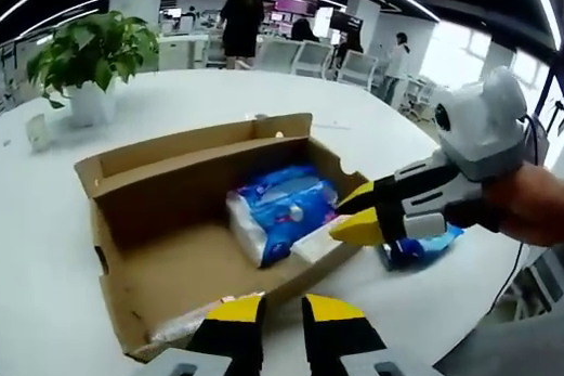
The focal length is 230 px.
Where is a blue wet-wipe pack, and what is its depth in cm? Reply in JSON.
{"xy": [289, 203], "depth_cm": 25.2}
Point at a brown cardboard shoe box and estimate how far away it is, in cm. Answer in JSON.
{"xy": [168, 251], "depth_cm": 23.9}
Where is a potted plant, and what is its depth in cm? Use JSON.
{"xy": [118, 54], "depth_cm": 34.7}
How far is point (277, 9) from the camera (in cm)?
247.8
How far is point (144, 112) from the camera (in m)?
0.49
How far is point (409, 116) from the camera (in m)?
4.02
